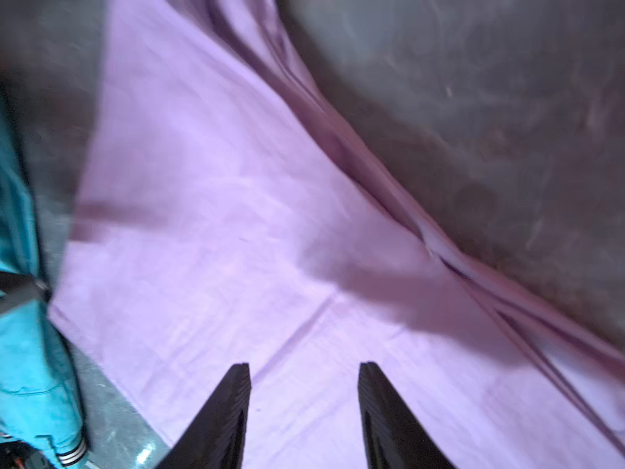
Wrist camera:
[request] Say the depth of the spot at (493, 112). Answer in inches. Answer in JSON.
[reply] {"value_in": 4.3}
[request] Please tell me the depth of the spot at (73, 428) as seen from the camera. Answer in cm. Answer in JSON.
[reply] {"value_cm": 25.8}
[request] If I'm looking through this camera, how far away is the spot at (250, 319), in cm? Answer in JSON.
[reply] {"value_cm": 14.7}
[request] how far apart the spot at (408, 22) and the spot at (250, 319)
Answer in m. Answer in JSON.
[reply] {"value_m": 0.152}
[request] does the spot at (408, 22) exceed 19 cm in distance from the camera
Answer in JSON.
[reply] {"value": false}
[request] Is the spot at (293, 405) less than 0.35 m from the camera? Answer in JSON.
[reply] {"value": true}
